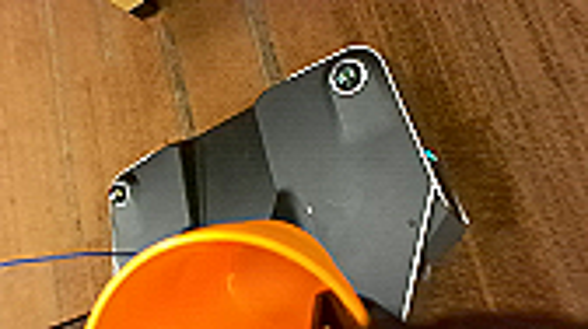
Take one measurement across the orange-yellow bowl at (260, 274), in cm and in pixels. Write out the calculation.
Actual size ≈ 8.3 cm
Edge pixels: (117, 274), (341, 274)
Size in pixels = 341 - 117 = 224 px
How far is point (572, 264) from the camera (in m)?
0.575
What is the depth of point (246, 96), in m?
0.880
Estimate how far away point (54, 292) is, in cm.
119.8
